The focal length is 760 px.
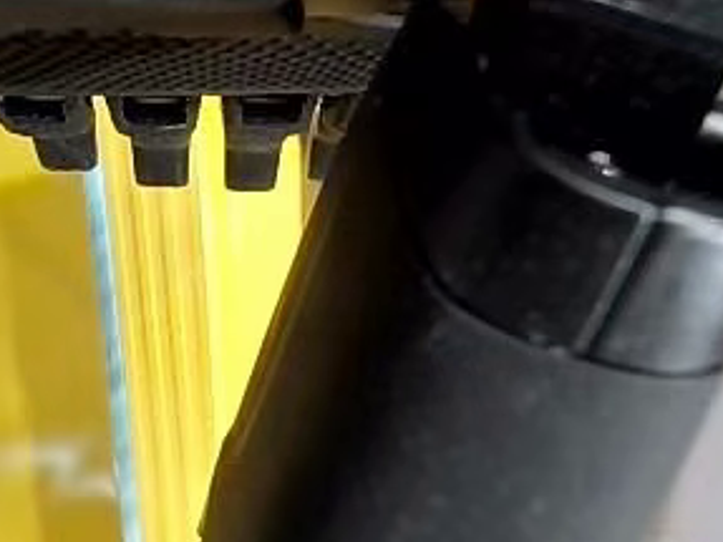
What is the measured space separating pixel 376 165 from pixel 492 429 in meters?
0.021

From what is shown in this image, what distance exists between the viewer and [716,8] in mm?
55

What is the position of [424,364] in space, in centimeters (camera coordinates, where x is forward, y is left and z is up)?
(5.7, -0.4, -0.7)

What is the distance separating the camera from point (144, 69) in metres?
0.086

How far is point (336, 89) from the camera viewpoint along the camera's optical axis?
11.1 centimetres

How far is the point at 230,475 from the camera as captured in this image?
0.071 metres

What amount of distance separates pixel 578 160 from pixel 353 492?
0.097 feet

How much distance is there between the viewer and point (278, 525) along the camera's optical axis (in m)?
0.064

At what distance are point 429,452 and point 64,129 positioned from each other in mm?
109

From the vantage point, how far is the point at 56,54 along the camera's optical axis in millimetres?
83

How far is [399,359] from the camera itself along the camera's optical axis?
0.057 m

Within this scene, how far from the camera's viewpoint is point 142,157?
159 mm

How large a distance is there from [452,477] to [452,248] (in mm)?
18

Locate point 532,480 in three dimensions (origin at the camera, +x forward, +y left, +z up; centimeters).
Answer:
(6.0, -1.2, -1.5)

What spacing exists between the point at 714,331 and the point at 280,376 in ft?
0.103

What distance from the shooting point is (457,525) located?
6.1 centimetres

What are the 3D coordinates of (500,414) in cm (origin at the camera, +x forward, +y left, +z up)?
(5.8, -0.9, -1.0)
